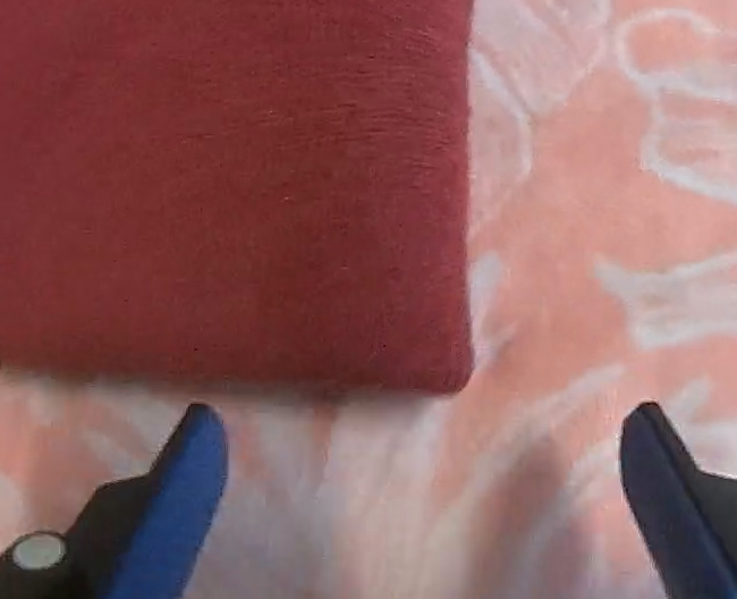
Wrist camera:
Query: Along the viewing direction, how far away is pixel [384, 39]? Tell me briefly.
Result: Roughly 6.0 inches.
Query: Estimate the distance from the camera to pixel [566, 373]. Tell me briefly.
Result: Roughly 4.9 inches from the viewpoint.
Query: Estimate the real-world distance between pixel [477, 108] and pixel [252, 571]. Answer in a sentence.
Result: The distance is about 4.5 inches.
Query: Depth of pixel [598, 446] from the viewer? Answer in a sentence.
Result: It's 4.7 inches away.
